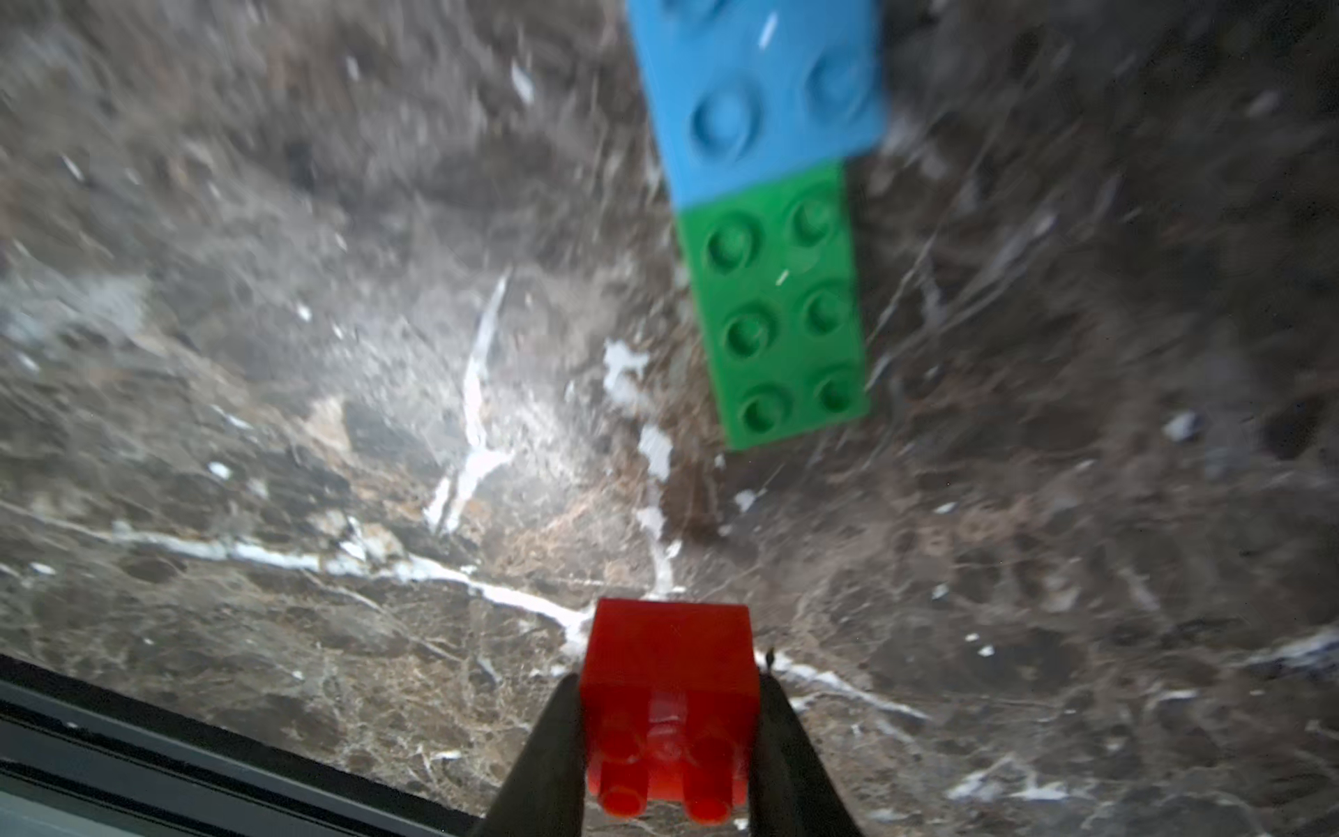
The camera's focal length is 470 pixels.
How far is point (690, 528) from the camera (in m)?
0.136
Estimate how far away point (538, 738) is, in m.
0.075
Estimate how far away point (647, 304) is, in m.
0.115
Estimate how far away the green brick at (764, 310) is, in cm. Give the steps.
Real size: about 3.1 cm
Opposite edges: (701, 325), (856, 290)
Size in the image = sqrt((856 - 701)^2 + (325 - 290)^2) = 159 px
Depth = focal length * real size / size in the image = 470 * 3.1 / 159 = 9.2 cm
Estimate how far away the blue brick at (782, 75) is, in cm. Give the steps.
Real size: about 3.2 cm
Opposite edges: (650, 105), (877, 54)
Size in the image = sqrt((877 - 650)^2 + (105 - 54)^2) = 233 px
Depth = focal length * real size / size in the image = 470 * 3.2 / 233 = 6.5 cm
